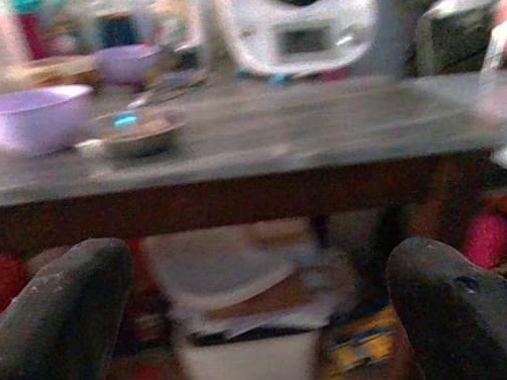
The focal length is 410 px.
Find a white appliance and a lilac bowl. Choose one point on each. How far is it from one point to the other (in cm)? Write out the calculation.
White appliance: at (277, 35), depth ≈ 76.8 cm
Lilac bowl: at (126, 64), depth ≈ 81.9 cm
Difference across the image ≈ 29.9 cm
Depth difference = 81.9 − 76.8 = 5.1 cm
Total distance = √(difference across the image² + depth difference²) = √(29.9² + 5.1²) = 30.3 cm
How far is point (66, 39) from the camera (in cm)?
91.8
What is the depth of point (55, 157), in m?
0.50
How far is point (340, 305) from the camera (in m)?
0.94
